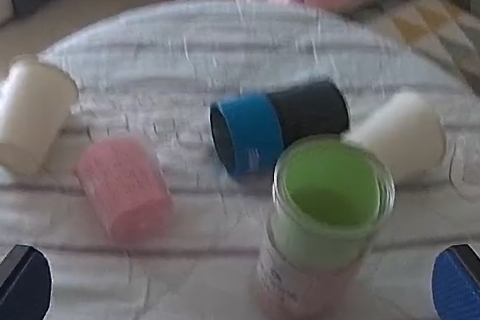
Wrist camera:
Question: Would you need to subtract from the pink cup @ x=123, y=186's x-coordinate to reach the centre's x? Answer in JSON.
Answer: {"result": "no"}

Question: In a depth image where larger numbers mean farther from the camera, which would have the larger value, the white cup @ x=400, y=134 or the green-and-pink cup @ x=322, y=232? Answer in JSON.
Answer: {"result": "the white cup"}

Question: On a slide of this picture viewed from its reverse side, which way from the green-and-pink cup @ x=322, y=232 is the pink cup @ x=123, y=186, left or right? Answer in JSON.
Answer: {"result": "right"}

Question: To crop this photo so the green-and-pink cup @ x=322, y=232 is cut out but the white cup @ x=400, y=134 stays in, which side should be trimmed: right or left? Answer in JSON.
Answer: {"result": "left"}

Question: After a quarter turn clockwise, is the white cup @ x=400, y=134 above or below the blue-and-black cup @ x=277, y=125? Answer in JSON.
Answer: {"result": "below"}

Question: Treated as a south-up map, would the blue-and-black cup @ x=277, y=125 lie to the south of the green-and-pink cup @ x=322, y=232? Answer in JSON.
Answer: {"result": "yes"}

